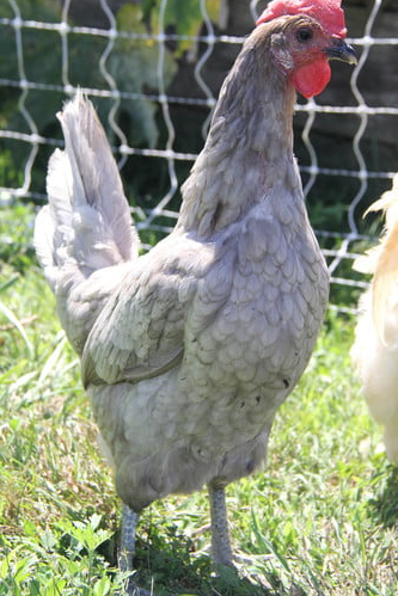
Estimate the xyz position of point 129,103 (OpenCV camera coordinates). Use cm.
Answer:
(-38, -107, 502)

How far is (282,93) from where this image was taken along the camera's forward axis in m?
2.31

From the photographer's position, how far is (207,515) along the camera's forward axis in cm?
309

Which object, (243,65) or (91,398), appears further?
(91,398)

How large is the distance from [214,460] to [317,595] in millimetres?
491

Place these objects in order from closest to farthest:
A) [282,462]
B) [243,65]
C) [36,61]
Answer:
[243,65], [282,462], [36,61]

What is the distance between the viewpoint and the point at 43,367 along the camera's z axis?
3618 millimetres

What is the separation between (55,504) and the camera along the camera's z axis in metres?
2.88

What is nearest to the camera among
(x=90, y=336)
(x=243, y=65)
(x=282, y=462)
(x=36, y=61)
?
(x=243, y=65)

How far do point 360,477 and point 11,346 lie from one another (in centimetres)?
151

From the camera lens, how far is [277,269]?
230cm

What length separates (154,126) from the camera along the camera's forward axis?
196 inches

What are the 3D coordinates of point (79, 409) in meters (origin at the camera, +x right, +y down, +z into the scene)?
(-0.45, 0.42, 3.45)

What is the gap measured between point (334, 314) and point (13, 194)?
1.89 meters

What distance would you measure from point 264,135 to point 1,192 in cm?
298

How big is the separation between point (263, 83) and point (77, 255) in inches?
40.1

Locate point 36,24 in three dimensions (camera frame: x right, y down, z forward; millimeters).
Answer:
(-851, -1432, 4761)

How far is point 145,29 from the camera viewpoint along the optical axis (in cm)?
503

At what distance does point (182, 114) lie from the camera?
5.52 metres

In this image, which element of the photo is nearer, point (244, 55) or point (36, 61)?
point (244, 55)

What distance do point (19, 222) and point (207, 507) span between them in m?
2.24

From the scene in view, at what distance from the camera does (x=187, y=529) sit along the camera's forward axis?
3.03m
